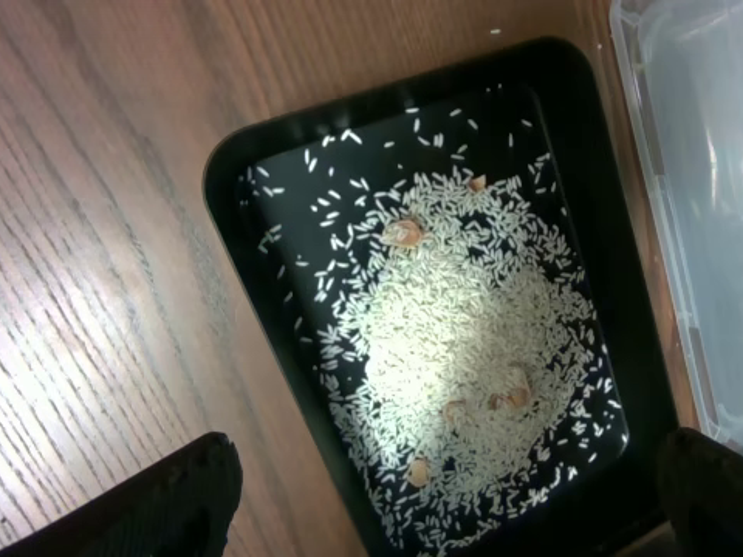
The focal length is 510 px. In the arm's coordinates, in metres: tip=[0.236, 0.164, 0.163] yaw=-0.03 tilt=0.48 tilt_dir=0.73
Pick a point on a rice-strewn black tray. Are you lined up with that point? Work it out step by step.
Rice-strewn black tray: at (528, 85)
Going straight down, the gripper lands at: (324, 301)
Offset right in the image ~ 0.112 m
Offset up in the image ~ 0.115 m
Image right, in the arm's axes = (cos(yaw), sin(yaw)) = (cos(-0.03), sin(-0.03)) = (1.000, -0.030)
Image up, in the arm's axes = (-sin(yaw), cos(yaw)) = (0.030, 1.000)
Move = offset right * image right + offset up * image up = 0.112 * (1.000, -0.030) + 0.115 * (0.030, 1.000) = (0.115, 0.112) m
Goal = tip + move = (0.236, 0.164) + (0.115, 0.112) = (0.351, 0.276) m
Distance to move = sqrt(0.115**2 + 0.112**2) = 0.161 m
Lined up (within 0.02 m)? 0.161 >= 0.02, so no
